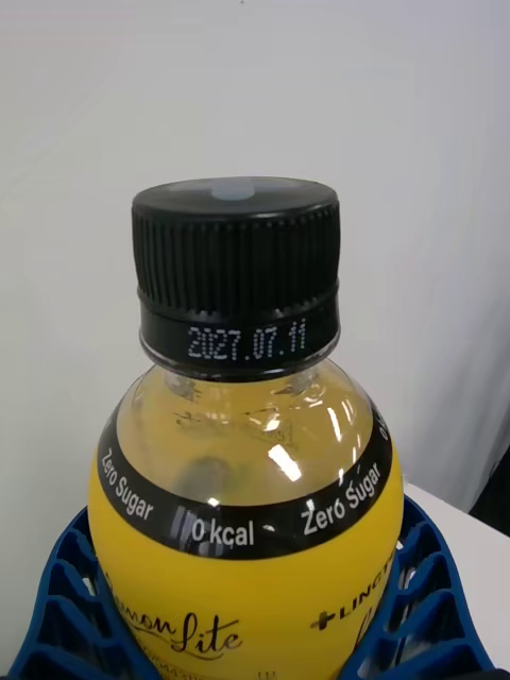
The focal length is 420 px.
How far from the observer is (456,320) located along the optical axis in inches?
20.34

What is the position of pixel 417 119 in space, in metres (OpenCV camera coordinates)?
(0.131, -0.178, 0.331)

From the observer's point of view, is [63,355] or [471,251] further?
[471,251]

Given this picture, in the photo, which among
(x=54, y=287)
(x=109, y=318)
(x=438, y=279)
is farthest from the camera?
(x=438, y=279)

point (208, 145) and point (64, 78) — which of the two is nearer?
point (64, 78)

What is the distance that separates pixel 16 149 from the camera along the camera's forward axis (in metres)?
0.158

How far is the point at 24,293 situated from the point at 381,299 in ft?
0.985

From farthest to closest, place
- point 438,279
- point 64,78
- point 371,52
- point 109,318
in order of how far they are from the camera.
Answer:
point 438,279 → point 371,52 → point 109,318 → point 64,78

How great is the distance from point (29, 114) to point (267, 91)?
12.8 cm

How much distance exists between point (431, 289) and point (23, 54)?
407mm

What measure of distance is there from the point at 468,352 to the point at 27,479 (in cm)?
55.7

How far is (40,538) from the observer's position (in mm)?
218

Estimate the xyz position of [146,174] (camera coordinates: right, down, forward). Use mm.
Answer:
(-51, -80, 198)

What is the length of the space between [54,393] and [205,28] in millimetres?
187

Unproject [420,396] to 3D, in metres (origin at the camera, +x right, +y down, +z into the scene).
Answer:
(0.208, 0.068, 0.520)

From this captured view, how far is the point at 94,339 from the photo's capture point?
0.675ft

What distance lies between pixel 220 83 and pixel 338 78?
9.4 cm

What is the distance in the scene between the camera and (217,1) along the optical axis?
19.3 centimetres

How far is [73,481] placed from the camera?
223mm

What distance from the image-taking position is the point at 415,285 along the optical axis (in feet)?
1.379

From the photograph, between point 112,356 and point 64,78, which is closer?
point 64,78

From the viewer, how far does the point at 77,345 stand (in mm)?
201

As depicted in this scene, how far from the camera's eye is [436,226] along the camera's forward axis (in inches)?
16.03
